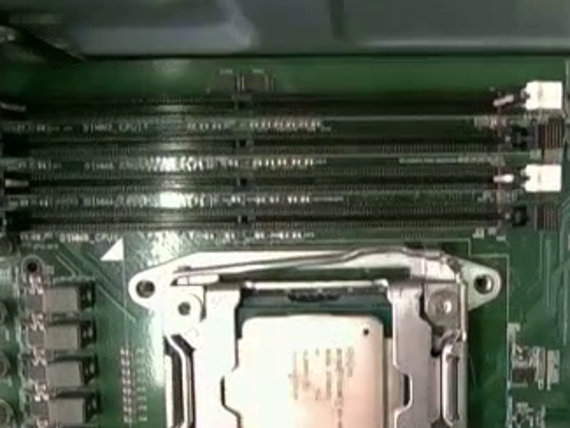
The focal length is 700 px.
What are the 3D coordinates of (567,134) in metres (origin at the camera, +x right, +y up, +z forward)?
(0.078, 0.022, 0.185)

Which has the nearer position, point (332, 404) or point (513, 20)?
point (513, 20)

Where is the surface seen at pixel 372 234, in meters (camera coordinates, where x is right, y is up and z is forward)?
(0.024, -0.006, 0.191)

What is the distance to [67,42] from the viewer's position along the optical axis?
195mm

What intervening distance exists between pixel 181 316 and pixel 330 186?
0.05 meters

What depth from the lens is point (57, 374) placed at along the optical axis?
196mm

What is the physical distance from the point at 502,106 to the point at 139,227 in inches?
4.11

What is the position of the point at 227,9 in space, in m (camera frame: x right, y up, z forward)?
(-0.013, 0.045, 0.160)

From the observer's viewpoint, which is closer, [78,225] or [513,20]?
[513,20]

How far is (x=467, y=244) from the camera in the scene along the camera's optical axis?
189 mm

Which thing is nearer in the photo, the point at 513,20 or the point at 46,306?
the point at 513,20

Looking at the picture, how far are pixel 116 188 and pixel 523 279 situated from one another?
115 mm

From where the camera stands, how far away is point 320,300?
191 millimetres

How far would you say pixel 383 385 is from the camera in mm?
185

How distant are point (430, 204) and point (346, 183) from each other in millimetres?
24

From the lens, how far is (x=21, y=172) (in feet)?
0.65

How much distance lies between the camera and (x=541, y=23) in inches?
6.35

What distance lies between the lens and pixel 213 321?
0.624 ft

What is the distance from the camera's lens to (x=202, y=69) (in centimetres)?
19.5

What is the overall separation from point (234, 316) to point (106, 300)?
0.04 meters

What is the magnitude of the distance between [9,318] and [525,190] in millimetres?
147
